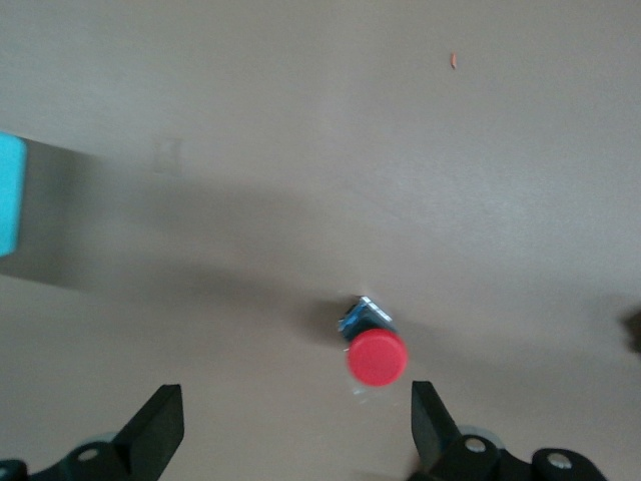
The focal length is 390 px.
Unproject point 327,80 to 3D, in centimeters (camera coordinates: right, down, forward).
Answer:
(0.3, -12.5, 29.6)

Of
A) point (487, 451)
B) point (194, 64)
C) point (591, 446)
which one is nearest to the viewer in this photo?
point (487, 451)

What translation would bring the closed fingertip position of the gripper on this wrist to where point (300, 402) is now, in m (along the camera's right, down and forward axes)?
(-0.009, 0.074, 0.170)

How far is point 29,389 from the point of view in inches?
13.06

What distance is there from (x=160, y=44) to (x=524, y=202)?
308 mm

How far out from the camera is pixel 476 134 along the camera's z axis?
301 mm

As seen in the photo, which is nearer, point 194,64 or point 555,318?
point 194,64

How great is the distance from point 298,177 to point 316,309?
0.354 ft

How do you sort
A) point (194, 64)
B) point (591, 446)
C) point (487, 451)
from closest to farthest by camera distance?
1. point (487, 451)
2. point (194, 64)
3. point (591, 446)

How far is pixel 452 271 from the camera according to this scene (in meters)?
0.32

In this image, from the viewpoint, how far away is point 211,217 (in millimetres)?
311

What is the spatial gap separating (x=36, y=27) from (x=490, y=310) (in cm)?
41.7

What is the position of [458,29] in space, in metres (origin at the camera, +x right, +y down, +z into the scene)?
(0.101, -0.162, 0.290)

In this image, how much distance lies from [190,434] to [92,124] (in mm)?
270

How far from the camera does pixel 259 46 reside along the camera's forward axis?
0.958ft

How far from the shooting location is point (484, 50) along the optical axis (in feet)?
0.96

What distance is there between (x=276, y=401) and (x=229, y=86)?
261 millimetres

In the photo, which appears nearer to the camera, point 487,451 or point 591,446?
point 487,451

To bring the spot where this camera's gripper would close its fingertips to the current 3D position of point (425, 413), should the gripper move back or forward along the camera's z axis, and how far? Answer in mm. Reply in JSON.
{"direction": "back", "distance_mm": 37}

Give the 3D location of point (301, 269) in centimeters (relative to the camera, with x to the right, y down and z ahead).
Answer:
(-1.8, 2.0, 31.7)

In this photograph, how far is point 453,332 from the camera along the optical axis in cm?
32.5

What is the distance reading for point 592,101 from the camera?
29.7 cm

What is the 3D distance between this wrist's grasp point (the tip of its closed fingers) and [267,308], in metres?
0.16

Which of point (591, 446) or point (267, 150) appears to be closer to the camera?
point (267, 150)

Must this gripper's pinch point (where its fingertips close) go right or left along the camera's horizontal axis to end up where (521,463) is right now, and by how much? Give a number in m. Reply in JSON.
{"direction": "right", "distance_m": 0.064}

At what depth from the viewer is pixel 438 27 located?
0.29 m

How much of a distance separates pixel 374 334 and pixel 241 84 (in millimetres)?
209
